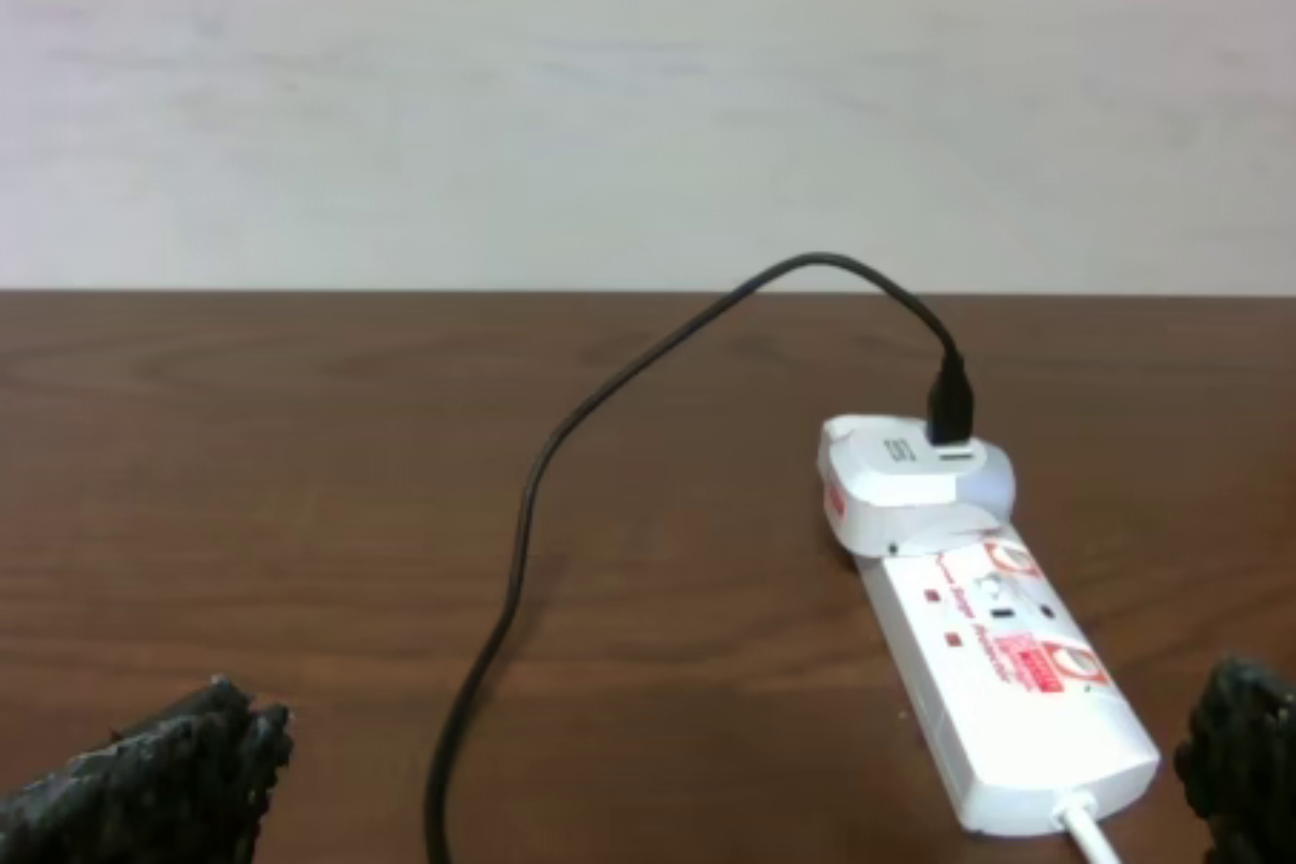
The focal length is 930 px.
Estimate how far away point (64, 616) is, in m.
0.34
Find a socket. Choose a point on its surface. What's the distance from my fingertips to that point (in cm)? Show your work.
Where the fingertips would meet: at (698, 765), depth ≈ 9.5 cm
Socket: at (1011, 673), depth ≈ 30.5 cm
Ahead = object depth - fingertip depth = 30.5 - 9.5 = 21.0 cm
Right of the fingertips ≈ 10.3 cm
Down from the fingertips ≈ 4.7 cm
Total distance = √(ahead² + right² + down²) = √(21.0² + 10.3² + 4.7²) = 23.9 cm
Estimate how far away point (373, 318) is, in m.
0.58
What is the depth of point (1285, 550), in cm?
41.7
